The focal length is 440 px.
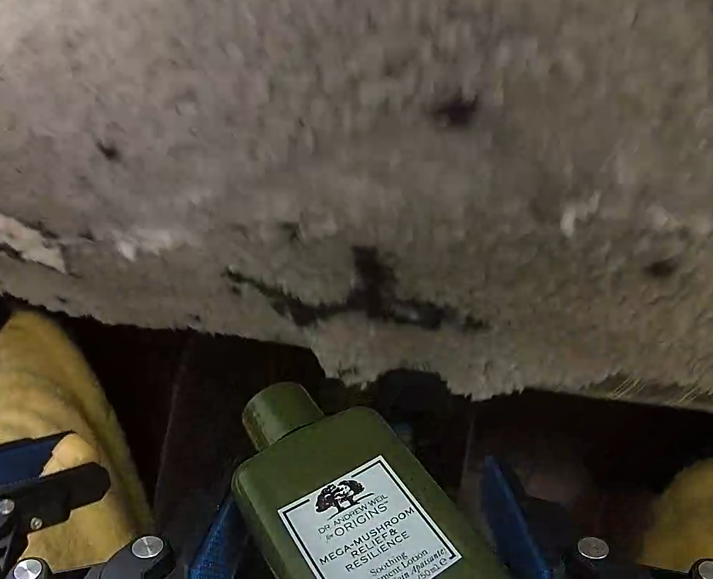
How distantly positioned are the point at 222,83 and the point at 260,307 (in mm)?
118

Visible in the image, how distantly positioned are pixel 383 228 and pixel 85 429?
1.284 ft

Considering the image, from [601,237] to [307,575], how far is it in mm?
96

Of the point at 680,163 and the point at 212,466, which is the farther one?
the point at 212,466

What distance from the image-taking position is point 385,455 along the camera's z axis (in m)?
0.091

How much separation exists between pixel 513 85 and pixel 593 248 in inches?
1.80

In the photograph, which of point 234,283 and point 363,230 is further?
point 234,283

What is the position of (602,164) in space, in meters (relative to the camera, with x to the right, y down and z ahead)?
(0.048, -0.027, 0.075)

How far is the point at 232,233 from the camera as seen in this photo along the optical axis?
134 millimetres

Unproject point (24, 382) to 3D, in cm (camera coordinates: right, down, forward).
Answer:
(-39.7, 9.3, 40.1)

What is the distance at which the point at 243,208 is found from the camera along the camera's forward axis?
0.121 metres

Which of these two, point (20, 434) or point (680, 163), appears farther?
point (20, 434)

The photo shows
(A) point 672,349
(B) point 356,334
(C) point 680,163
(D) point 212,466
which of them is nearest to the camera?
(C) point 680,163

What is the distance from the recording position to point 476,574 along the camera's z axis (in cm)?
6.8

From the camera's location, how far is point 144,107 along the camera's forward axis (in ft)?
0.308

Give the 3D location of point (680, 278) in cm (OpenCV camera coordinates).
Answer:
(8.2, -0.6, 8.9)

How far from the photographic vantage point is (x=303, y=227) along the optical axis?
12.2cm

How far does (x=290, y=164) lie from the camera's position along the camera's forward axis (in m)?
0.101

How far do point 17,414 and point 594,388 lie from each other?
0.512 m

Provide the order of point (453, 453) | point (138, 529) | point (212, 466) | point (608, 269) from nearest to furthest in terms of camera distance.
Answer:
point (608, 269), point (453, 453), point (212, 466), point (138, 529)

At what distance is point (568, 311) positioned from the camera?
0.386 feet

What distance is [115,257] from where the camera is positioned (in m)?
0.170

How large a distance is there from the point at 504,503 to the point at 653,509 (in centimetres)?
30.3
